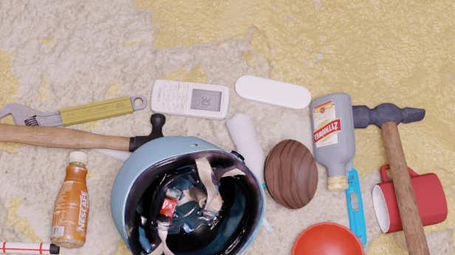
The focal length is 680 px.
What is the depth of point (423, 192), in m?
1.097
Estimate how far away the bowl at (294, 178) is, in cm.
115.5
